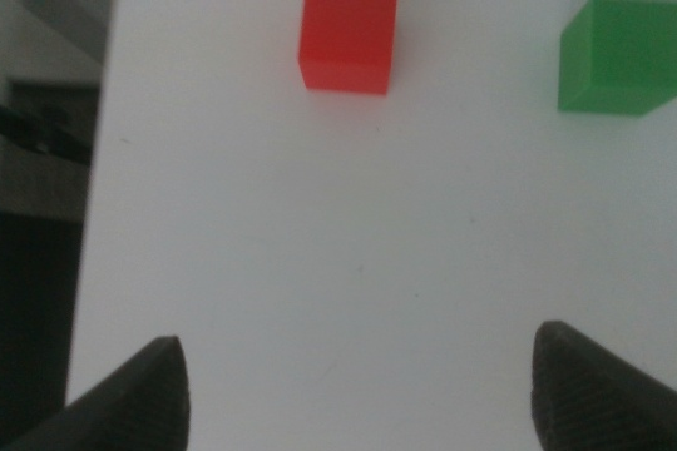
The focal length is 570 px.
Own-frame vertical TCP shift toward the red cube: Up.
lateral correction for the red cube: Left by 3 millimetres.
